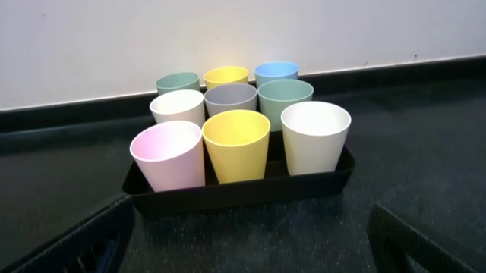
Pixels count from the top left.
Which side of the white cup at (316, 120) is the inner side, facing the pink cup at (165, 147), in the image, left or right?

Left

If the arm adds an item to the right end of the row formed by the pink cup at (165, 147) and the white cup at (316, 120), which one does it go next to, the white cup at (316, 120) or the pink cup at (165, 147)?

The white cup

